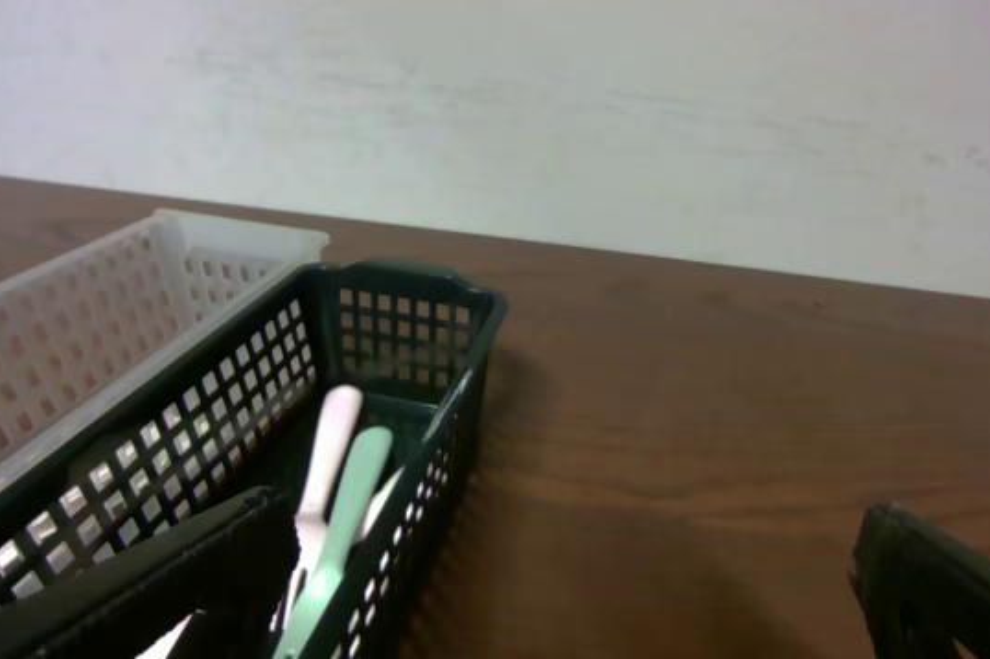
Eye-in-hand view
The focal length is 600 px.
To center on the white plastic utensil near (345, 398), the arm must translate left.
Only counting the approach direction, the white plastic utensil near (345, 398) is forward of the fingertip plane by twenty-five centimetres.
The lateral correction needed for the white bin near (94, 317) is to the left.
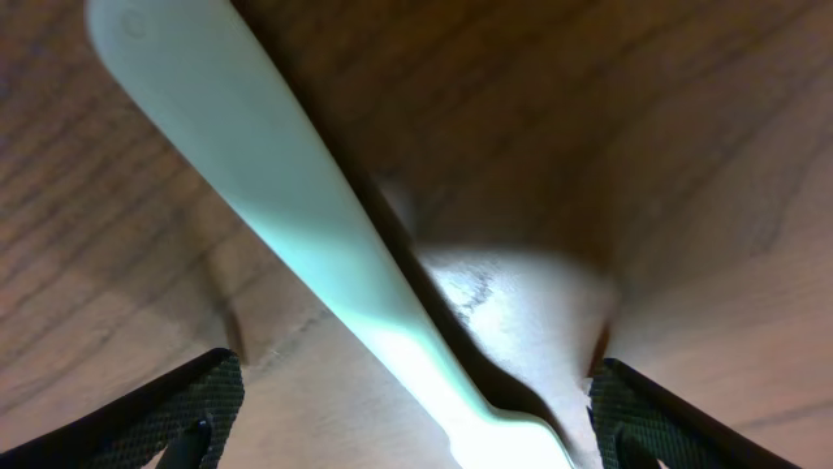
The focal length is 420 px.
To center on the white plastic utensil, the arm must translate left.
